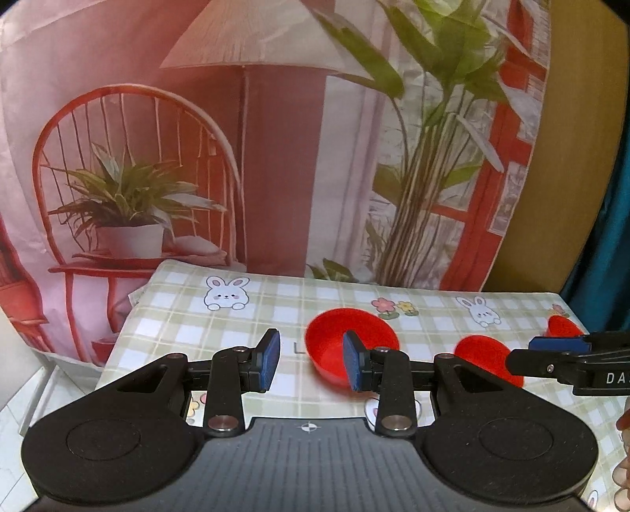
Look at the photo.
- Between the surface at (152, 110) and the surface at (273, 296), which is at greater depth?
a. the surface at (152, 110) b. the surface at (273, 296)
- b
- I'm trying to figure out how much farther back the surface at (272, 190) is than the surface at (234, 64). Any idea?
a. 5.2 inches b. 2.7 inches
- a
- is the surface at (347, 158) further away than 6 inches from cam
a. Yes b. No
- a
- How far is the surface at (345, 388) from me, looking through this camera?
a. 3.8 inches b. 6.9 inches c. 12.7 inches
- c
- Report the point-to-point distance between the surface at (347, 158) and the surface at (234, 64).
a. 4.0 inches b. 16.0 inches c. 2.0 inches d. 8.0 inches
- d
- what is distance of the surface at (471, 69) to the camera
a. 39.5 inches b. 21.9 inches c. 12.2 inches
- c
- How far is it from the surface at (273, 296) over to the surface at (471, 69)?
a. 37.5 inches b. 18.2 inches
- b
